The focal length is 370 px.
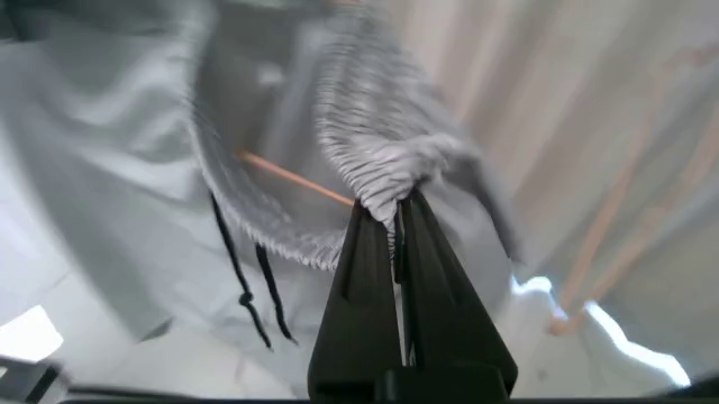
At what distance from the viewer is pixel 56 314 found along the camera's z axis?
3.314 feet

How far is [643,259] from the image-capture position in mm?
997

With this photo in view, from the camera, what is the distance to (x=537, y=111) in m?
0.99

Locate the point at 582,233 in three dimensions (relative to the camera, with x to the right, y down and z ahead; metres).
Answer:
(0.675, 0.093, 1.069)

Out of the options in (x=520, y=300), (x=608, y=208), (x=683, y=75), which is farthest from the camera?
(x=520, y=300)

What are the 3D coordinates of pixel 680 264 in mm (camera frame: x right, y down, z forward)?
(861, 164, 945)

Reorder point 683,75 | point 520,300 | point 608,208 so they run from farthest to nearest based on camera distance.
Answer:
point 520,300 → point 608,208 → point 683,75

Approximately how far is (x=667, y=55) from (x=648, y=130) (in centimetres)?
16.8

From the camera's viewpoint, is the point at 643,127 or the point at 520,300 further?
the point at 520,300

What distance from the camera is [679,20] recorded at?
70.8cm

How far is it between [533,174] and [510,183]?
8.0 cm

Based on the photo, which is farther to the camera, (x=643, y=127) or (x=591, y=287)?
(x=591, y=287)

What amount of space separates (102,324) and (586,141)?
4.703 feet

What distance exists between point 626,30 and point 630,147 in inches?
10.89

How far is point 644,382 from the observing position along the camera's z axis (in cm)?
112.5

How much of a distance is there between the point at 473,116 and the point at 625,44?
1.366ft

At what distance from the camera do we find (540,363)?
1.13m

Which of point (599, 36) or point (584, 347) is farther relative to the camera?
point (584, 347)

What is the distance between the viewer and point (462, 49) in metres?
1.04

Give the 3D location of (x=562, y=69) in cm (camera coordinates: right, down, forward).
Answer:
(51.7, -33.7, 89.7)

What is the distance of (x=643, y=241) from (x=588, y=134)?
32.3cm

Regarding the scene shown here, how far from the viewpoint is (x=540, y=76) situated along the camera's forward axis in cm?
94.2

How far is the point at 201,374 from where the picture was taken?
97.7 cm
